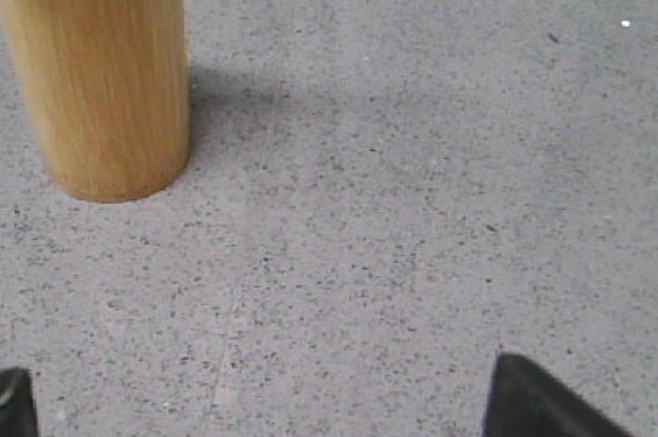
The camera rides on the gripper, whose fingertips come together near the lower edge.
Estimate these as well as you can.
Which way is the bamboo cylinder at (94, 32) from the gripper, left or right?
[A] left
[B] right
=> A
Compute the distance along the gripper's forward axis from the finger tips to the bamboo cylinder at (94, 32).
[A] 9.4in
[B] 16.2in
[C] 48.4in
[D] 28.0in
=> A
